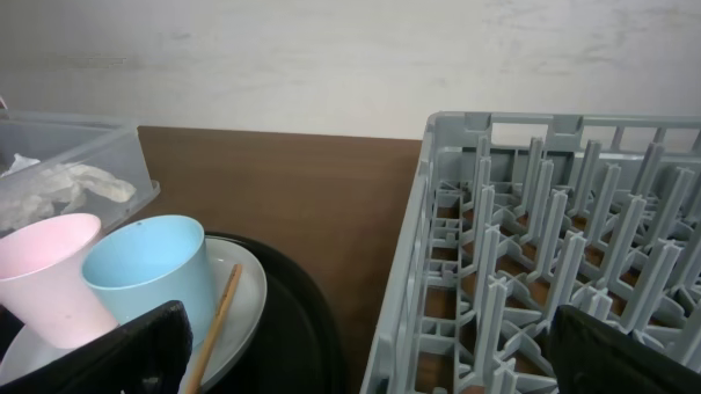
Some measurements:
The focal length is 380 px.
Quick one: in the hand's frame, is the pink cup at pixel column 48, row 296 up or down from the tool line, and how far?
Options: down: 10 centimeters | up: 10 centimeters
down: 10 centimeters
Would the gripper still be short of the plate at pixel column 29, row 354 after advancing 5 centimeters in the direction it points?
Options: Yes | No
Yes
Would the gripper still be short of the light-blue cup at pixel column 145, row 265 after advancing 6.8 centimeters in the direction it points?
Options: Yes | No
Yes
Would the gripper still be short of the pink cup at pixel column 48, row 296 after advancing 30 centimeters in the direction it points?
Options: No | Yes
No
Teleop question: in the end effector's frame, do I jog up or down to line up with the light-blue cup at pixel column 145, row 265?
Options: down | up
down
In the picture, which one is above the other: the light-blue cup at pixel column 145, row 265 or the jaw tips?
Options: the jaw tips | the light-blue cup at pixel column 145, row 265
the light-blue cup at pixel column 145, row 265
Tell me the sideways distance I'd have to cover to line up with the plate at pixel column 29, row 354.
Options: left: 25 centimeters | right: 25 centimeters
left: 25 centimeters
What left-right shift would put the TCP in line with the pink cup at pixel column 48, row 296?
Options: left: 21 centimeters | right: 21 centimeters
left: 21 centimeters
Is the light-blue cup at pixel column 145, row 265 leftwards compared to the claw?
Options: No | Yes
Yes
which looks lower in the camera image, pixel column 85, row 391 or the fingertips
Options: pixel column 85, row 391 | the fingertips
pixel column 85, row 391
